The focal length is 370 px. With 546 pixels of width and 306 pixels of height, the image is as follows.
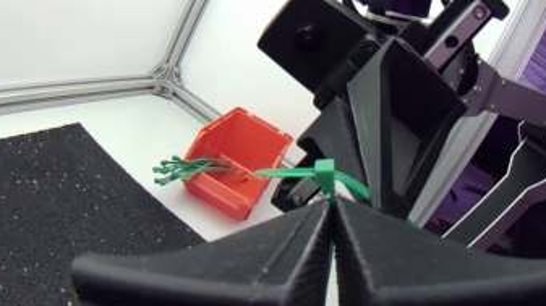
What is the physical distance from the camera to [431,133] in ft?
0.488

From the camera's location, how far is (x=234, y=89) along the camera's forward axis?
0.934m

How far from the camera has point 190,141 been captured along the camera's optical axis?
837 mm

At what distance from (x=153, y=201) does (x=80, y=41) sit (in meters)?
0.390

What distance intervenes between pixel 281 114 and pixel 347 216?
0.817m

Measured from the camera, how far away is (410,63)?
0.477 feet

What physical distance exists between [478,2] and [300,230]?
0.132m

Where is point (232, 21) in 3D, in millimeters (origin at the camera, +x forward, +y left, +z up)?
(894, 110, 331)

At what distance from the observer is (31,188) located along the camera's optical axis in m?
0.453

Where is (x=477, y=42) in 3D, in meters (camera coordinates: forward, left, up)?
(0.672, -0.434, 0.231)

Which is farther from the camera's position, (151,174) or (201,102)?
(201,102)

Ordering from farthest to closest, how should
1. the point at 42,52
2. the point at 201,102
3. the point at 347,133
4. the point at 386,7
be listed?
the point at 201,102
the point at 42,52
the point at 386,7
the point at 347,133

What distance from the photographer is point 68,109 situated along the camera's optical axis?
68.8cm

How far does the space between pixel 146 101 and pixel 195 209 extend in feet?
1.297

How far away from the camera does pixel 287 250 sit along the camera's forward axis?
64 millimetres

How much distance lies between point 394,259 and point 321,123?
0.116 meters

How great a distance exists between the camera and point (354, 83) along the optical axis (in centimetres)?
15.5

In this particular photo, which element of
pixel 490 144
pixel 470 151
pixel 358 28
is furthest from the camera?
pixel 490 144

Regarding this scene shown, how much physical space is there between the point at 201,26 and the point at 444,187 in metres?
0.730

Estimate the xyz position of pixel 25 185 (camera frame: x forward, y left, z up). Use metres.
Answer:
(0.450, 0.366, -0.058)

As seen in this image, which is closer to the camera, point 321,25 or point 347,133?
point 347,133

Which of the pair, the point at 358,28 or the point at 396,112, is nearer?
the point at 396,112

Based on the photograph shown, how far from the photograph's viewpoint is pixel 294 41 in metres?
0.187
